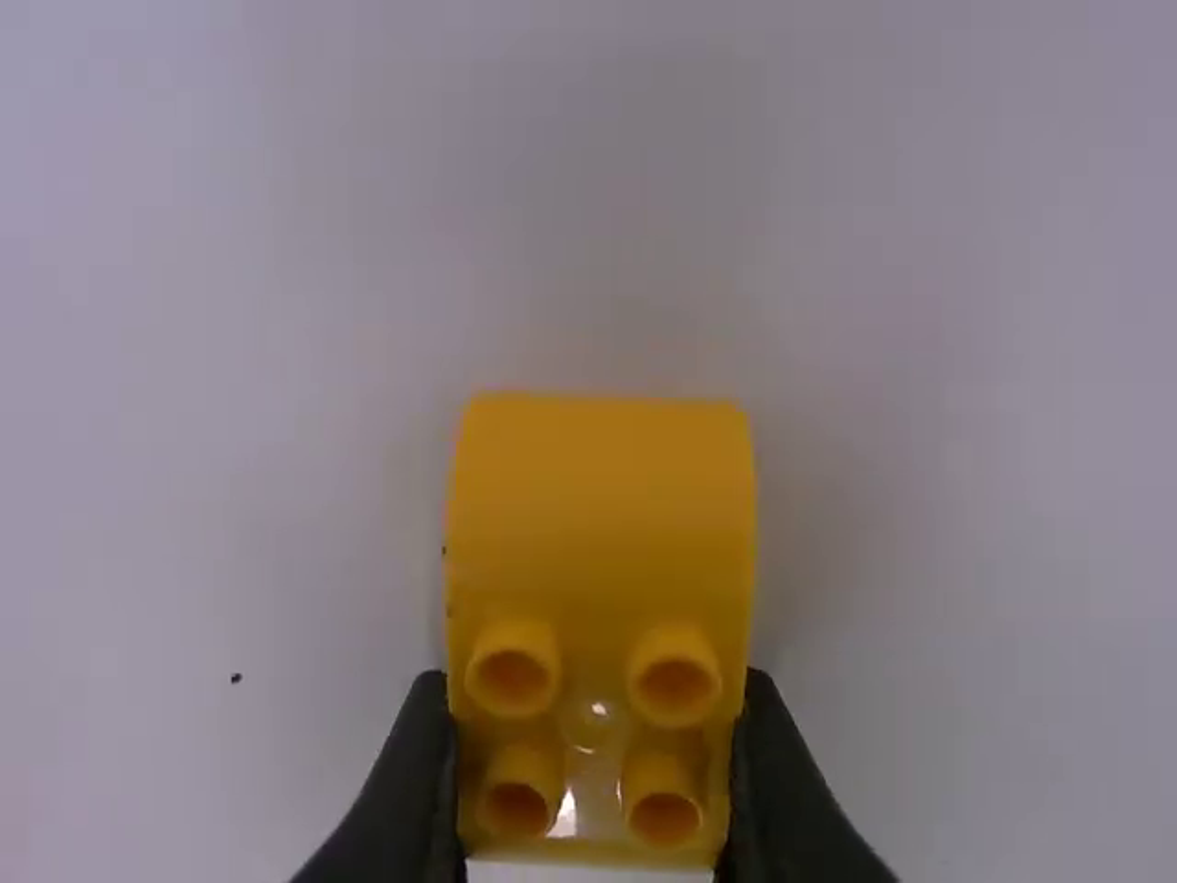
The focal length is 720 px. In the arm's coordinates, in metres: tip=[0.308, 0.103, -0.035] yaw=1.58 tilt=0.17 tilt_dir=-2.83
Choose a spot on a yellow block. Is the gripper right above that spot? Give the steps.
Yellow block: at (600, 497)
Spot straight below the gripper: (596, 714)
Gap right in the picture ≈ 0.001 m
Gap up in the picture ≈ 0.037 m
Picture right, in the arm's axes = (cos(yaw), sin(yaw)) = (cos(1.58), sin(1.58)) = (-0.009, 1.000)
Picture up, in the arm's axes = (-sin(yaw), cos(yaw)) = (-1.000, -0.009)
Move = gap right · picture right + gap up · picture up = 0.001 · (-0.009, 1.000) + 0.037 · (-1.000, -0.009) = (-0.037, 0.001) m
Target = tip + move = (0.308, 0.103) + (-0.037, 0.001) = (0.271, 0.104) m
Length of the move = √((-0.037)² + 0.001²) = 0.037 m
Lined up (within 0.02 m)? 0.037 ≥ 0.02, so no
